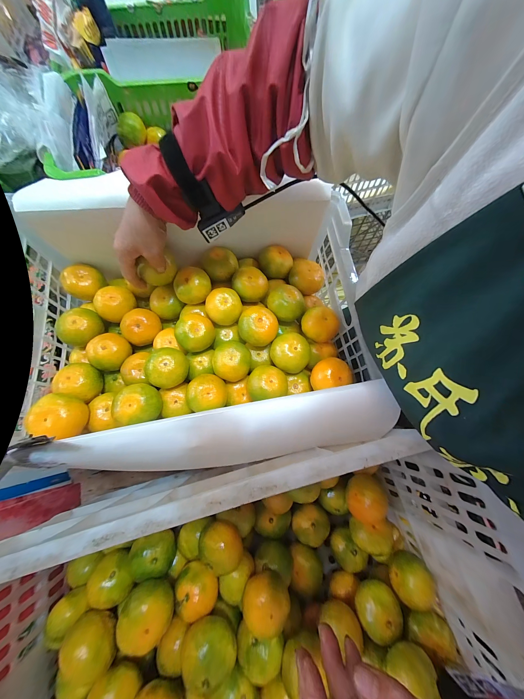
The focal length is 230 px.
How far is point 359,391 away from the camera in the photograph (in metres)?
0.27

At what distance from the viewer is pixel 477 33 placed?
0.12 metres

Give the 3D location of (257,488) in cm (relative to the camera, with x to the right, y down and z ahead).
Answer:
(-0.4, 12.2, 20.0)

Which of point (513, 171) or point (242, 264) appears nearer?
point (513, 171)

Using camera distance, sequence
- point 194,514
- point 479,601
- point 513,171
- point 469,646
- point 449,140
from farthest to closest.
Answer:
point 469,646 > point 479,601 > point 194,514 > point 449,140 > point 513,171

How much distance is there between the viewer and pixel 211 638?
0.973 feet

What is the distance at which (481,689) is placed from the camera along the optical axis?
188 millimetres

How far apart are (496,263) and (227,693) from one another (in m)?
0.58

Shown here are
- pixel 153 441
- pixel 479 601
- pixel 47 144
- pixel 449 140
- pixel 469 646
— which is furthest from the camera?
pixel 47 144

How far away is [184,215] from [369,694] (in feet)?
1.52

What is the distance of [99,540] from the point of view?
18.8cm

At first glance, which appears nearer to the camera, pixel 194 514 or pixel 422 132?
pixel 422 132

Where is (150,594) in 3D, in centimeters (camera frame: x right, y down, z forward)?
(-15.6, 34.3, 32.1)

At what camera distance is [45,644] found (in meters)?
0.32

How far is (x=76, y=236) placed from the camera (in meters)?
0.37

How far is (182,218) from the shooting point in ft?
1.00

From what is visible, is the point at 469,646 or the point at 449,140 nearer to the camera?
the point at 449,140

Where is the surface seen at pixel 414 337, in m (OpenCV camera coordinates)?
(0.133, -0.011, 0.201)

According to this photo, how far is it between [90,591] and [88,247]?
0.54 meters

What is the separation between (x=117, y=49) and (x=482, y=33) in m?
0.73

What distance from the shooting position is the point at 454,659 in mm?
327

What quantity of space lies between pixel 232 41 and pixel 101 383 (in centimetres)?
105.8

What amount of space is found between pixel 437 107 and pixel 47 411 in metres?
0.49
